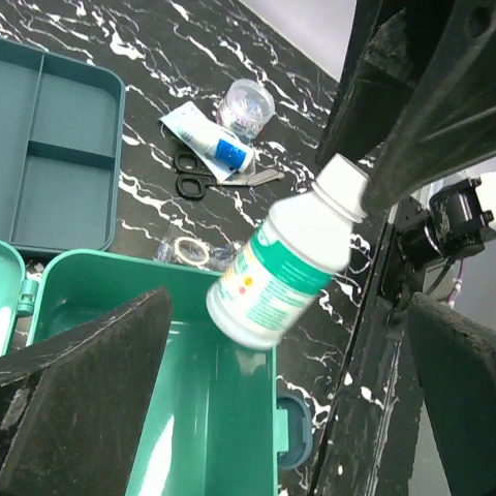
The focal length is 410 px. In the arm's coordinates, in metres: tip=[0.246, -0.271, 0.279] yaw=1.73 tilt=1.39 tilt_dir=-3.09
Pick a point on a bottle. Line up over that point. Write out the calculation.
Bottle: at (292, 255)
Where the gripper would land: (133, 395)
Gap right in the picture ≈ 0.013 m
Gap up in the picture ≈ 0.030 m
Picture right, in the arm's axes = (cos(yaw), sin(yaw)) = (cos(1.73), sin(1.73)) = (-0.159, 0.987)
Picture up, in the arm's axes = (-sin(yaw), cos(yaw)) = (-0.987, -0.159)
Move = gap right × picture right + gap up × picture up = 0.013 × (-0.159, 0.987) + 0.030 × (-0.987, -0.159) = (-0.032, 0.008) m
Goal = tip + move = (0.246, -0.271) + (-0.032, 0.008) = (0.214, -0.263) m
Distance to move = √((-0.032)² + 0.008²) = 0.033 m
Lined up before moving (within 0.02 m)? 0.033 ≥ 0.02, so no
